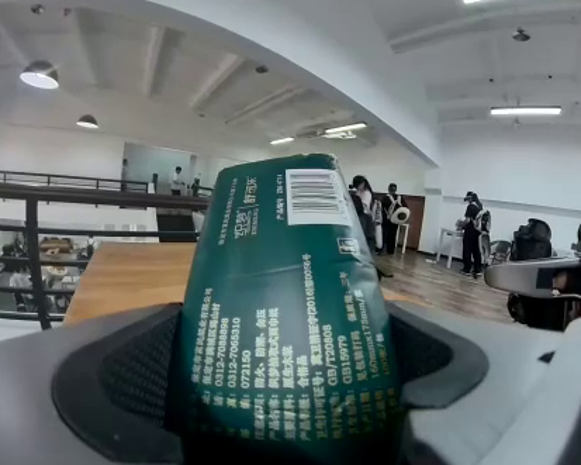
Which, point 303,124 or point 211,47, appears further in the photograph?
point 303,124

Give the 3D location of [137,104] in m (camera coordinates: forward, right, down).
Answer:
(4.372, -4.244, -3.388)

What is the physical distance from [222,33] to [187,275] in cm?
150.7

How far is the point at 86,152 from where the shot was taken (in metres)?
4.006

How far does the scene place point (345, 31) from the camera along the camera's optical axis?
167.9 centimetres

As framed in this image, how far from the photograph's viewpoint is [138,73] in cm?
342.6

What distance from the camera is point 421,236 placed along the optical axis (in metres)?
4.605

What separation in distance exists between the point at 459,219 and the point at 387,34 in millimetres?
3911

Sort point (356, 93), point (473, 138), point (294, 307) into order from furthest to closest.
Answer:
point (473, 138), point (356, 93), point (294, 307)

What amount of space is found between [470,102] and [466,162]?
132.5cm

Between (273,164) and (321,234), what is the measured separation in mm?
51

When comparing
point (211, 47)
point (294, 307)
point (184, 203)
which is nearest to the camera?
point (294, 307)

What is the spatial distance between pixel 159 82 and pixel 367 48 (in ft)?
16.612

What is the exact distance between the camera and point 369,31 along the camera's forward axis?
6.270ft

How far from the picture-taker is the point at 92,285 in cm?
47.7

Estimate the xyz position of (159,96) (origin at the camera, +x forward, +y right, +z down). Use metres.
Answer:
(4.650, -3.736, -3.763)

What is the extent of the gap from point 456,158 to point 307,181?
216.90 inches

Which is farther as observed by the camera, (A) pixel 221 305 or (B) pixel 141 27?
(B) pixel 141 27

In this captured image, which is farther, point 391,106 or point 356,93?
point 391,106

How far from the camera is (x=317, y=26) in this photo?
4.710ft

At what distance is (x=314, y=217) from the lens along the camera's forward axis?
0.338 ft

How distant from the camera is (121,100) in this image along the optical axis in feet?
13.381

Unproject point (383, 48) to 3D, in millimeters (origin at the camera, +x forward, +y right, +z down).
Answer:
(2148, 1325, -2477)
